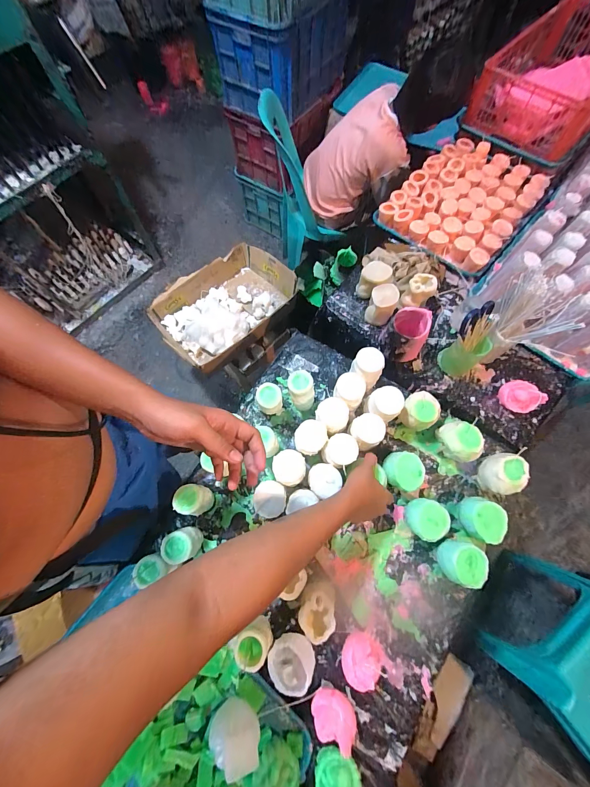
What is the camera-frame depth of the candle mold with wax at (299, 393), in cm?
64.0
